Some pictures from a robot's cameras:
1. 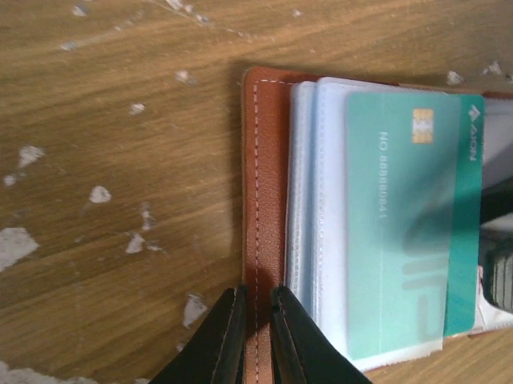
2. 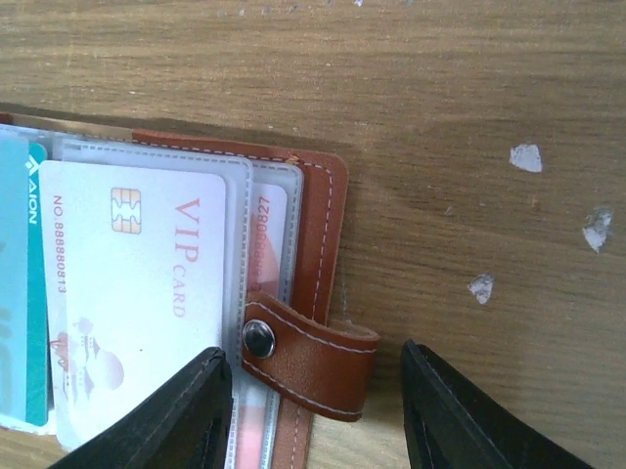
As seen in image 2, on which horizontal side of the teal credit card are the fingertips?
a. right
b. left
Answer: a
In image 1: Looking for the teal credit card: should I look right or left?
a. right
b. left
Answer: a
